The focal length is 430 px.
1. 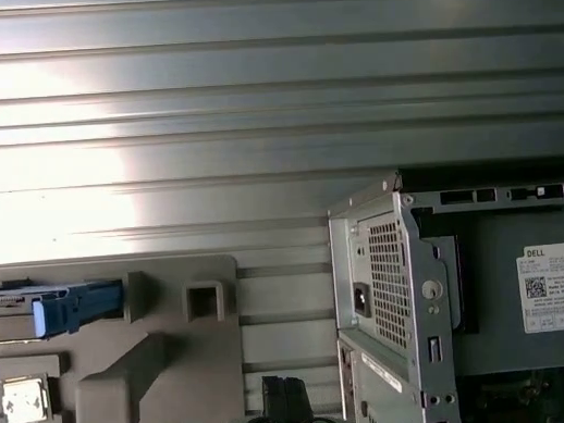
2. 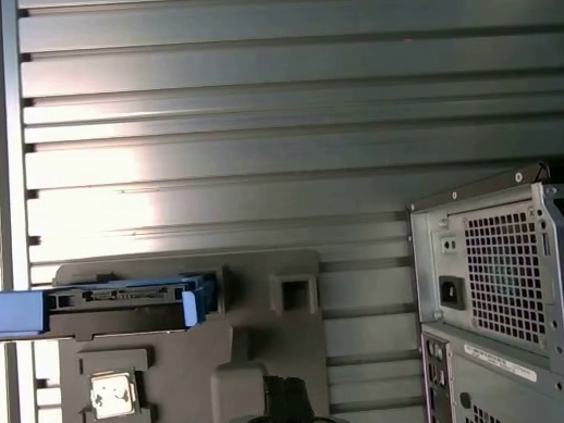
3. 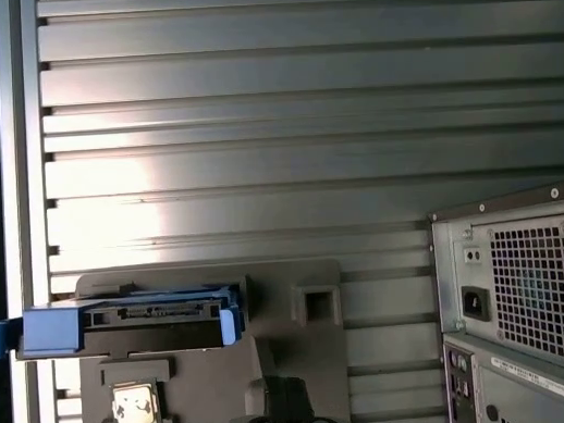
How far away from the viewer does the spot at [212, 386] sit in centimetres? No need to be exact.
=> About 34cm
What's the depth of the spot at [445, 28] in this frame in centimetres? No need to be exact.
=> About 40cm
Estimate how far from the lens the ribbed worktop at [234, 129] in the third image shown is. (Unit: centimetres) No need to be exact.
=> About 37cm
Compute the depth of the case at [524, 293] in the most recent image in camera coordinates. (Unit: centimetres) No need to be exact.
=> About 28cm
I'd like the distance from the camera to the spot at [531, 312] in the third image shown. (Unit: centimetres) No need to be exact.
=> About 27cm
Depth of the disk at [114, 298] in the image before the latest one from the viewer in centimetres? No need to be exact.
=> About 20cm
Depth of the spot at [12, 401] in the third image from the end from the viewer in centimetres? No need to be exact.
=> About 32cm
